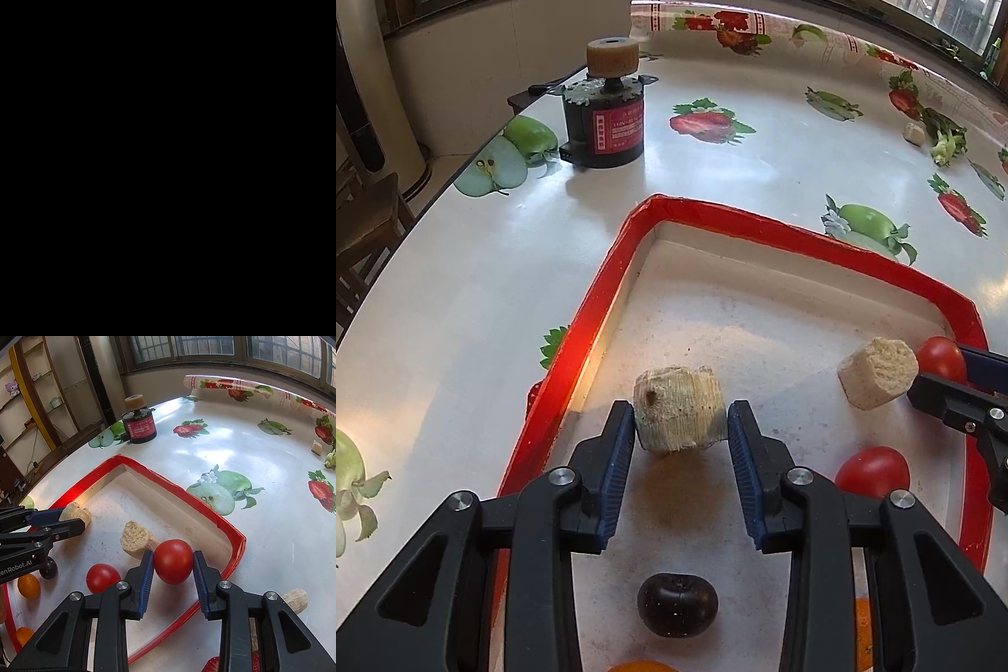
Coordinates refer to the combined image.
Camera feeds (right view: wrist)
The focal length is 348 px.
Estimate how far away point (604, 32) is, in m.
0.91
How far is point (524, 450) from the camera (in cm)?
10.6
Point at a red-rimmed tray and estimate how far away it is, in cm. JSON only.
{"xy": [596, 312], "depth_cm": 14.2}
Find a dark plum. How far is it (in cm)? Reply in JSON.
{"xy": [678, 605], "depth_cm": 8.5}
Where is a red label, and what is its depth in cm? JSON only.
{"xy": [605, 120], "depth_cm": 19.7}
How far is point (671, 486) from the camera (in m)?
0.13
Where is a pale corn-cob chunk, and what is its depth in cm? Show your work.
Location: (678, 415)
Edges: (635, 414), (725, 402)
Span in pixels = √((725 - 635)² + (414 - 402)²) = 91 px
Actual span ≈ 3.1 cm
Distance from the camera = focal length × actual span / span in pixels = 348 × 3.1 / 91 = 11.9 cm
